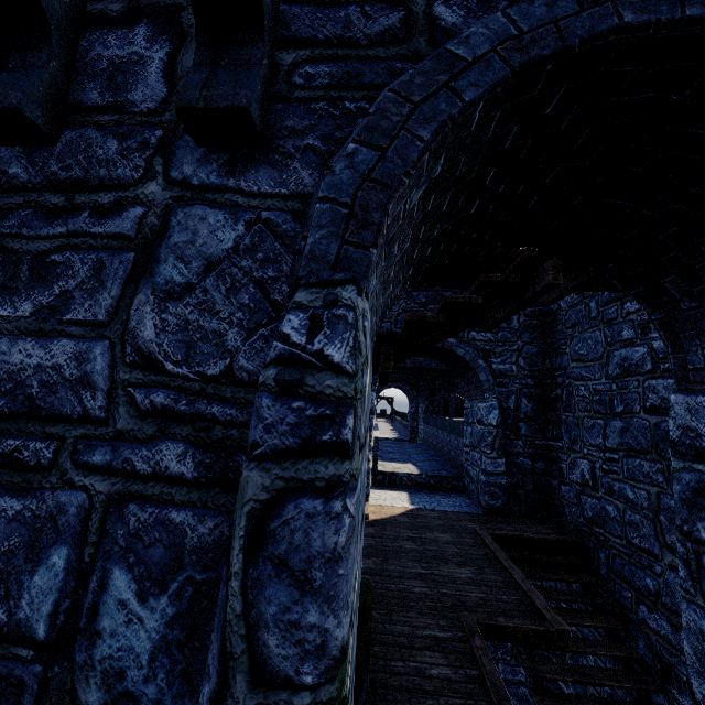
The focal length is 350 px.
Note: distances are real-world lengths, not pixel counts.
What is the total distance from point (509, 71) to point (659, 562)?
699 centimetres

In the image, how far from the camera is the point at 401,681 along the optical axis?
3.18 m

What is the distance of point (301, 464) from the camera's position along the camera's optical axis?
117cm

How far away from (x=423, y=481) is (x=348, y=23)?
10.9 meters

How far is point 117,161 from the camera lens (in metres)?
1.64

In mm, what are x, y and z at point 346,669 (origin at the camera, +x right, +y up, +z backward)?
(-22, -1148, -1277)

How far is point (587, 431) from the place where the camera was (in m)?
7.25

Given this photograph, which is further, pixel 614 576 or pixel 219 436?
pixel 614 576

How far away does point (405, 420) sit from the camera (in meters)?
38.3

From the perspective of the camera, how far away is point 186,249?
60.9 inches

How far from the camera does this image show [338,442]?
1.22m

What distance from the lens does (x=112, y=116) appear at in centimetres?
168

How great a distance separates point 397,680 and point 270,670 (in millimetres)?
2961

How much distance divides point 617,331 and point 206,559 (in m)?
7.58

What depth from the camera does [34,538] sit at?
1.40 m

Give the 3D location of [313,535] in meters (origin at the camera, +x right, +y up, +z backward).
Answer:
(-0.13, -0.59, -1.14)

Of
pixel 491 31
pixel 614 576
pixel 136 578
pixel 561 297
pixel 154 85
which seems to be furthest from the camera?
pixel 614 576

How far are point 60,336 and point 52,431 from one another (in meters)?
0.40

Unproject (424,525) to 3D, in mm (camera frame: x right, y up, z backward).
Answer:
(1527, -3672, -7461)

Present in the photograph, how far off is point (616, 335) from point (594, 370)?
0.92 meters

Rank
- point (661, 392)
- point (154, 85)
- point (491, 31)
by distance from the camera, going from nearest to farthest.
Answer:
point (491, 31), point (154, 85), point (661, 392)

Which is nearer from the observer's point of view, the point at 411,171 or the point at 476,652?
the point at 411,171

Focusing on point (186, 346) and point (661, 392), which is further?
point (661, 392)
